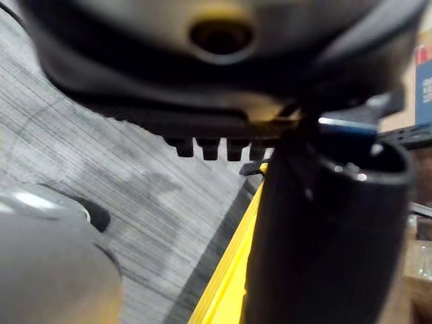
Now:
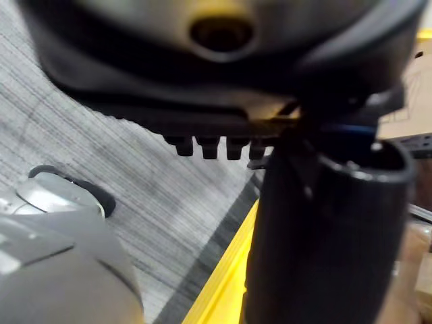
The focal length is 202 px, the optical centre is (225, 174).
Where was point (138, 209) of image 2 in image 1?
[133, 222]
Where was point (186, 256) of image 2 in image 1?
[184, 267]
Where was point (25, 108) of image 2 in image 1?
[17, 129]
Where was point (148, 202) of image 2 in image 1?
[143, 215]
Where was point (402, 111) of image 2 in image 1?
hidden
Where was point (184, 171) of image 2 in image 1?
[178, 181]
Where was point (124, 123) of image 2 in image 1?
[116, 138]
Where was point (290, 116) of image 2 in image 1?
on the gripper
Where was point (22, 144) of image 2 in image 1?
[15, 164]
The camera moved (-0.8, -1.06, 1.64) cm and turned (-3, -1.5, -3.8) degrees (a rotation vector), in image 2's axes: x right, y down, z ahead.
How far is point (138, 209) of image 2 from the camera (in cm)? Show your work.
In image 1: (133, 222)
Lens distortion: small
Without the rotation = (133, 222) rotated by (3, 1.5, 3.8) degrees = (138, 205)
Parallax in y = 205 − 209 = -4 px, too small to triangulate
Depth ≈ 59.6 cm
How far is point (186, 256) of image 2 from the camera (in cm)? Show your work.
In image 1: (184, 267)
Lens distortion: small
Without the rotation = (184, 267) rotated by (3, 1.5, 3.8) degrees = (185, 251)
Parallax in y = 251 − 256 = -5 px, too small to triangulate
Depth ≈ 67.4 cm
